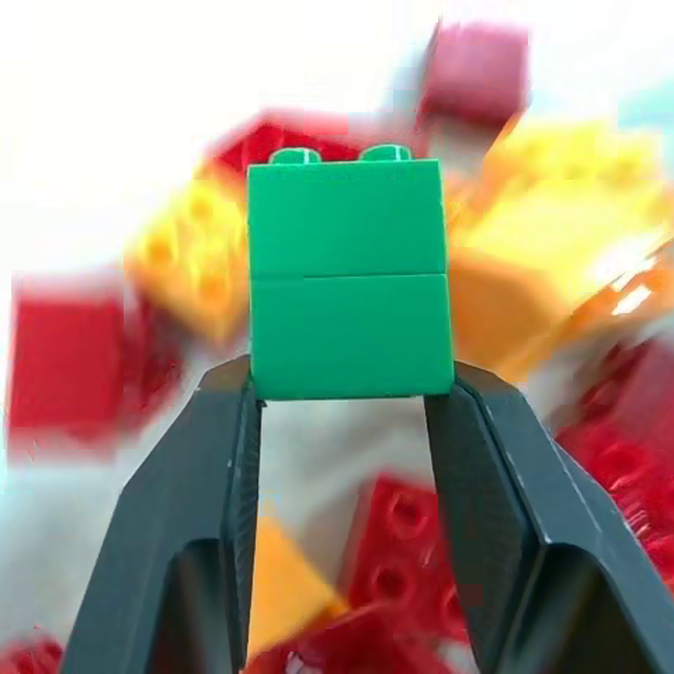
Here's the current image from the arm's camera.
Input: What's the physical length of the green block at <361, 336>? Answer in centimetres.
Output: 3.0 centimetres
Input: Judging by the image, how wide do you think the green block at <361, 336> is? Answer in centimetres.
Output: 1.8 centimetres
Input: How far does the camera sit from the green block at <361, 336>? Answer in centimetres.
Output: 8.5 centimetres
